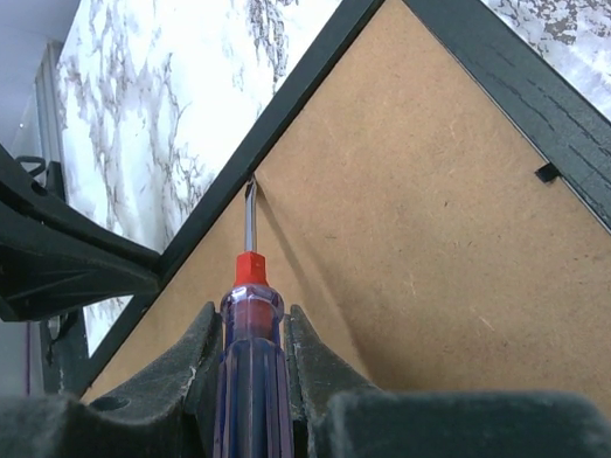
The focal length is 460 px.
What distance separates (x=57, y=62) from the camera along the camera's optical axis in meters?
0.570

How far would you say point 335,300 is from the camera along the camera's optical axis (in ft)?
0.566

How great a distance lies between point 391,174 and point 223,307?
0.073 meters

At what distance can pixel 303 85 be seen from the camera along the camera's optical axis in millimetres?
202

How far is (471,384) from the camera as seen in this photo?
132 millimetres

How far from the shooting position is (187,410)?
0.068 m

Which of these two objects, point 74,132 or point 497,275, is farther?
point 74,132

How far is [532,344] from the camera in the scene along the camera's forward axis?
0.121 meters

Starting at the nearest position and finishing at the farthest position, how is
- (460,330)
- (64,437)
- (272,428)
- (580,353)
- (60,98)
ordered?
(64,437) → (272,428) → (580,353) → (460,330) → (60,98)

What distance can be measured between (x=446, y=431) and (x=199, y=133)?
271 millimetres

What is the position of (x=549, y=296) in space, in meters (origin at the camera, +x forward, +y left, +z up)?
(0.120, -0.063, -0.018)

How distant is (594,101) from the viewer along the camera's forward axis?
0.129 m

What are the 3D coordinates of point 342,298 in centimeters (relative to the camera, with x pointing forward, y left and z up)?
(17.0, -1.4, -2.6)

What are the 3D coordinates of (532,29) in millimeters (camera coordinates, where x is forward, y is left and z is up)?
(144, -68, 60)

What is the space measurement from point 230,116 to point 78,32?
35.9 cm

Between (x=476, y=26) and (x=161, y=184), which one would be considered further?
(x=161, y=184)

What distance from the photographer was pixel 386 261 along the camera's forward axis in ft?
0.520

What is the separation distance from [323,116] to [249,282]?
0.080 meters

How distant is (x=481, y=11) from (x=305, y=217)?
9.4 cm

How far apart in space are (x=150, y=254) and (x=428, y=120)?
0.182 metres

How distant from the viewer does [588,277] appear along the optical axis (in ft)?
0.377

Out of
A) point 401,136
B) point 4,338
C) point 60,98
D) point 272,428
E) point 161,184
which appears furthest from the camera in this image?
point 4,338
